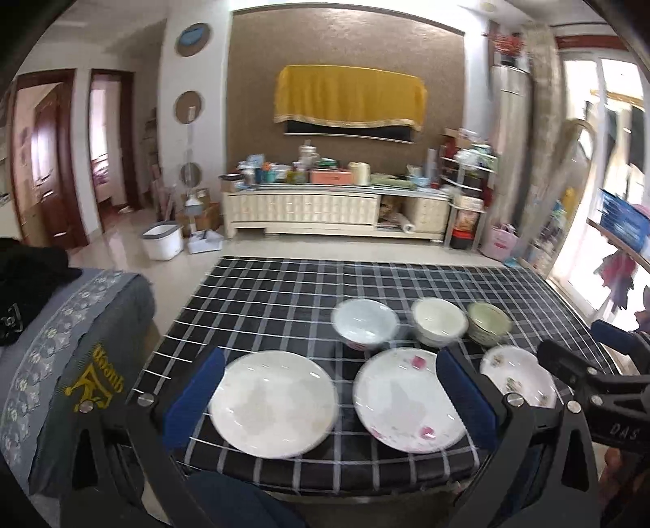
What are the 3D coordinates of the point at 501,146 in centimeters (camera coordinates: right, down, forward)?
(142.9, -104.0, 149.6)

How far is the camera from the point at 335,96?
156.9 centimetres

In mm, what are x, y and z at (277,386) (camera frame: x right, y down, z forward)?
(-77, 170, 337)

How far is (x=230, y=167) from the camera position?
6.273 ft

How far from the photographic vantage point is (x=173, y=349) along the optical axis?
39.4 cm

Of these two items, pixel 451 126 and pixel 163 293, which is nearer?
pixel 163 293

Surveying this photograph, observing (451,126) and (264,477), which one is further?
(451,126)

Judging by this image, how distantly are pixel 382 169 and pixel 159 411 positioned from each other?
7.072 feet

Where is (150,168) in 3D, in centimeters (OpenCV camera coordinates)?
(-240.7, -140.4, 250.1)

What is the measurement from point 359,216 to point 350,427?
165.3 centimetres

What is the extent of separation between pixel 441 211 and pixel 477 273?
129.7 cm

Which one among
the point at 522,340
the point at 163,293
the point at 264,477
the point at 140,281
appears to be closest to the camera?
the point at 264,477

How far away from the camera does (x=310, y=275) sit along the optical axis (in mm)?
649

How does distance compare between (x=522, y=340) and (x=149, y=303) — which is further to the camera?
(x=149, y=303)

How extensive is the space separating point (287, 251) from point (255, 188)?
1.696ft

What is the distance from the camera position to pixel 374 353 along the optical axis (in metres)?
0.433

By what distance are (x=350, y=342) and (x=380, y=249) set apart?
1464mm

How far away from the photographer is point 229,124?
5.617 ft

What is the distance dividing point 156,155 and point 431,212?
332.9 centimetres

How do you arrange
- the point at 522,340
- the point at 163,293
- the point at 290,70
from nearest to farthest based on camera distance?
the point at 522,340 → the point at 163,293 → the point at 290,70

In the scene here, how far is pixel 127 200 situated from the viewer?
8.570 ft

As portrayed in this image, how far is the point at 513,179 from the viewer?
155.2 cm

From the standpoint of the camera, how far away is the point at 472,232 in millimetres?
1842
